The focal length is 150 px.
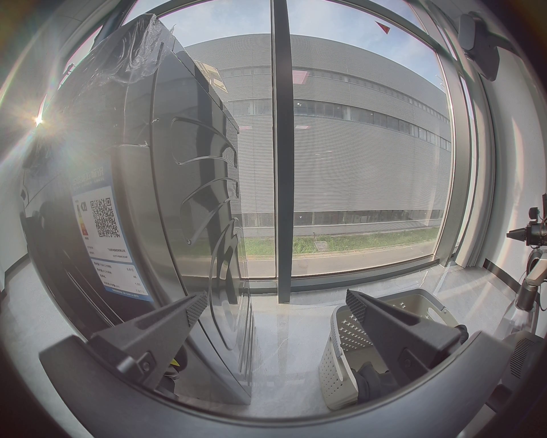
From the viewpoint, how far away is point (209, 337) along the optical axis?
15.3 cm

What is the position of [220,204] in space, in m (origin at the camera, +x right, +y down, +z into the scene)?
(-0.093, -0.025, 0.254)

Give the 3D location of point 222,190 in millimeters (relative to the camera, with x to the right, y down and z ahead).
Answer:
(-94, -52, 264)

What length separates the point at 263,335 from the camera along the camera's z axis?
22.63 inches

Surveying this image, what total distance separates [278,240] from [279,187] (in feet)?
0.743

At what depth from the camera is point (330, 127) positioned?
0.640m

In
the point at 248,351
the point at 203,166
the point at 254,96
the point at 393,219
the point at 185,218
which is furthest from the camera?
the point at 393,219

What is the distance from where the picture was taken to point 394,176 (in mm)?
724

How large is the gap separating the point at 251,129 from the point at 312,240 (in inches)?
26.01

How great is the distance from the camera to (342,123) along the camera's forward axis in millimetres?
631

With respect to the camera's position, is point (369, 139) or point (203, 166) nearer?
point (203, 166)

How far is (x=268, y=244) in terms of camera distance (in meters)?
0.804

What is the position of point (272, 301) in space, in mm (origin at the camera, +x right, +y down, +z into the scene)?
(-5, 472, 780)

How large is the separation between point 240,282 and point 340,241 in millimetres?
669

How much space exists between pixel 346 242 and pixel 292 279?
40.3 centimetres

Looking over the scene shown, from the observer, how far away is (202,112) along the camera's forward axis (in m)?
0.158

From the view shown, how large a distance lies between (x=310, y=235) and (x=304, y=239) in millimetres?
38

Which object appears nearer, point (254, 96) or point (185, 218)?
point (185, 218)

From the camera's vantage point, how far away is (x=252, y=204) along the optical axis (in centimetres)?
74.0

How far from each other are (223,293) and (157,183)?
0.693 feet

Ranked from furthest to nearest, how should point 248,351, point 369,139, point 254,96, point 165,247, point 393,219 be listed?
point 393,219 → point 369,139 → point 254,96 → point 248,351 → point 165,247

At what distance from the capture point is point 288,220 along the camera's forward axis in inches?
24.19
